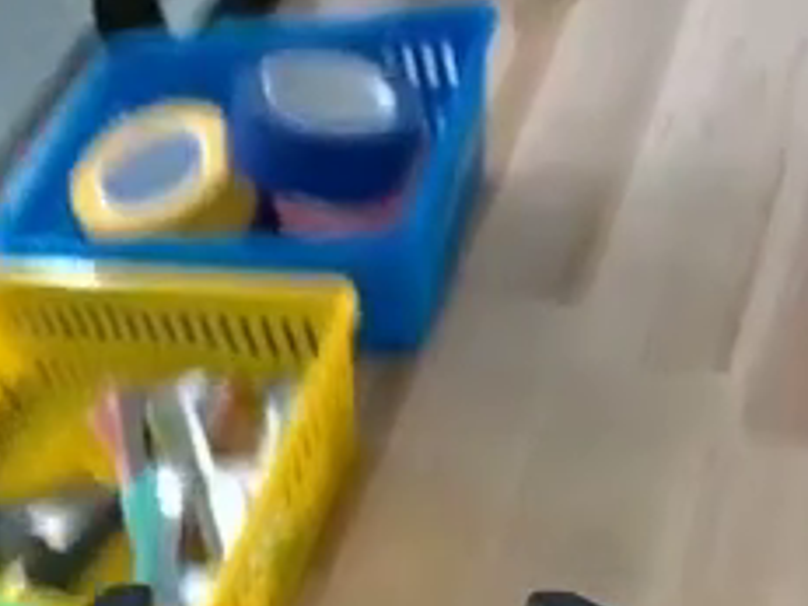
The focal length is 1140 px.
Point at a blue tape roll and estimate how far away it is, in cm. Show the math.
Location: (323, 117)
Edge pixels: (229, 126), (421, 126)
Span in the image = 421 - 229 = 192 px
Actual span ≈ 6.0 cm
Depth = focal length · actual span / span in the image = 1140 · 6.0 / 192 = 35.6 cm
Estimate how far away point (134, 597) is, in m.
0.103
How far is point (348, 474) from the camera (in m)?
0.345
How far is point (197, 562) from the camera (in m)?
0.318
